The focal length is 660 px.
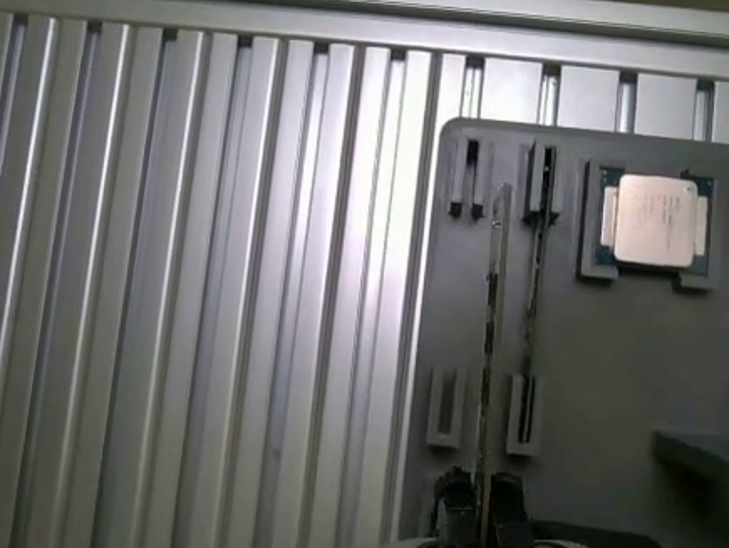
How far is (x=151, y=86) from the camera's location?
1.164 ft

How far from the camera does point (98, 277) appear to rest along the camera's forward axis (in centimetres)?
34.4

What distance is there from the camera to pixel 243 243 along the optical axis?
338 millimetres

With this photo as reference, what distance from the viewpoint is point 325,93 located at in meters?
0.34

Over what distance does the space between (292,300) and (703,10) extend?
258 mm

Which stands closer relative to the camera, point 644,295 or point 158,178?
point 644,295

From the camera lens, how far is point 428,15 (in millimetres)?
349

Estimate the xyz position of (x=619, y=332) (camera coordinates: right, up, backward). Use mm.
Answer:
(122, -28, -306)

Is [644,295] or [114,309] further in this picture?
[114,309]

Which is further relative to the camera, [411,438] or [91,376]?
[91,376]

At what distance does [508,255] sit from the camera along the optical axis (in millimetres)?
317

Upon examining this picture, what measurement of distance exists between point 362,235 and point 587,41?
15.3 cm

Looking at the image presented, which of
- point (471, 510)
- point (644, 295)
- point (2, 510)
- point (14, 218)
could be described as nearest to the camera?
point (471, 510)

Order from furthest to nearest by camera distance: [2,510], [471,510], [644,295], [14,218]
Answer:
[14,218]
[2,510]
[644,295]
[471,510]

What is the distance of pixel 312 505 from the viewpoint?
31.8 cm

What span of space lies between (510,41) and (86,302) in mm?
252

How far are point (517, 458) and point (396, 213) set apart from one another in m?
0.13

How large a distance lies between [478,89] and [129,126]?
7.08 inches

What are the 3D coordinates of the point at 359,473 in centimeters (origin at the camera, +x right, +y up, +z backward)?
(-0.2, -9.7, -31.8)

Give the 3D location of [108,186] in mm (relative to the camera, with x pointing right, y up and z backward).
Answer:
(-130, 44, -351)

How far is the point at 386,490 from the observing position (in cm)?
31.5

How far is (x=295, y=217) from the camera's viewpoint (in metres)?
0.34

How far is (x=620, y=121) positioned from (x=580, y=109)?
0.074ft
